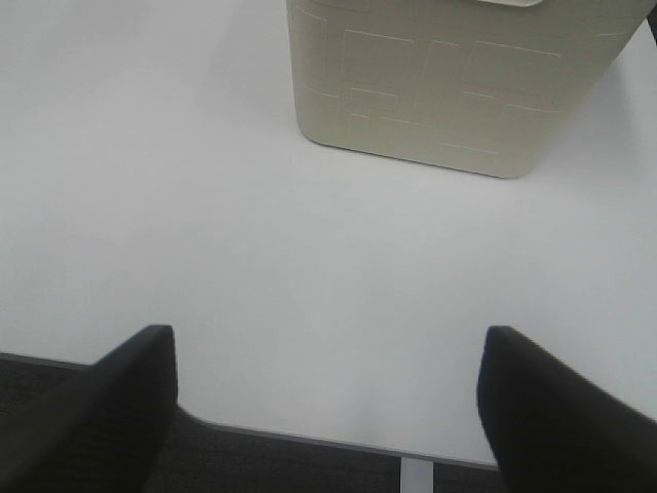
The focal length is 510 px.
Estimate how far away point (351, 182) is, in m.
0.467
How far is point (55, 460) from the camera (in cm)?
6.8
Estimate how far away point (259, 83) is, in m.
0.535
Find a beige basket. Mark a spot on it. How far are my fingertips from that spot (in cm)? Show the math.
Where the fingertips would meet: pixel (329, 362), depth ≈ 12.0 cm
Beige basket: pixel (452, 92), depth ≈ 39.4 cm
Ahead = object depth − fingertip depth = 39.4 − 12.0 = 27.4 cm
Right of the fingertips ≈ 9.4 cm
Down from the fingertips ≈ -13.5 cm
Distance = √(ahead² + right² + down²) = √(27.4² + 9.4² + (-13.5)²) = 32.0 cm
